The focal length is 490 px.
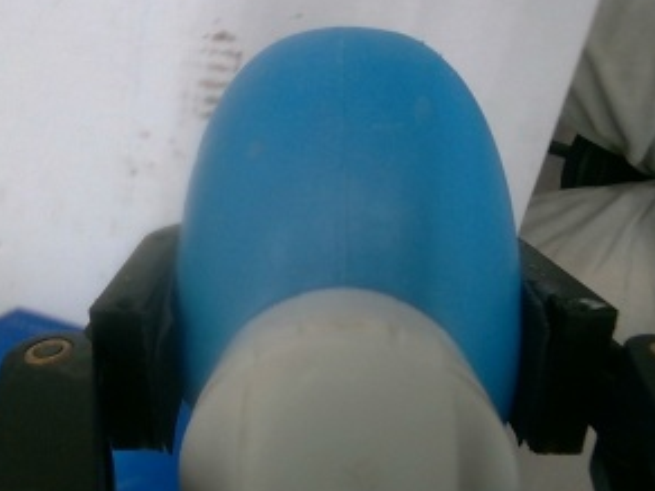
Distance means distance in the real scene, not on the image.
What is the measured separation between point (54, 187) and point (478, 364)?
0.401 meters

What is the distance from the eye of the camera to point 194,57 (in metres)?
0.349

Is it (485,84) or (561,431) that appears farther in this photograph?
(485,84)

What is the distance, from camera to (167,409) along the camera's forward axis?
79 millimetres

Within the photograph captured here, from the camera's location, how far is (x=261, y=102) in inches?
3.29

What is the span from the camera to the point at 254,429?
2.29 inches

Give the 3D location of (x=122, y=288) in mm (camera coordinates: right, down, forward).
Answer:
(-34, 7, 77)

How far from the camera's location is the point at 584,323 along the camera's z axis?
0.252ft

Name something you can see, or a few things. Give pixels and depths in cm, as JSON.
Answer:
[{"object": "blue cup", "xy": [351, 196], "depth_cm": 7.6}]

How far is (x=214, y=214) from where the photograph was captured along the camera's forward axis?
0.080m

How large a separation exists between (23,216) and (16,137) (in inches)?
2.61

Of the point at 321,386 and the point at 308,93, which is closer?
the point at 321,386

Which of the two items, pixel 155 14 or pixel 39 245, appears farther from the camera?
pixel 39 245

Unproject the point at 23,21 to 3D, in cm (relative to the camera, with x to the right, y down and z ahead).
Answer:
(-23.6, -17.4, 35.4)

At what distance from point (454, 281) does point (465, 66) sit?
29.8 cm

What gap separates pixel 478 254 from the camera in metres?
0.080

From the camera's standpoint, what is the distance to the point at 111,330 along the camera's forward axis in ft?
0.233

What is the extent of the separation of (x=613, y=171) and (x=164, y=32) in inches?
19.01
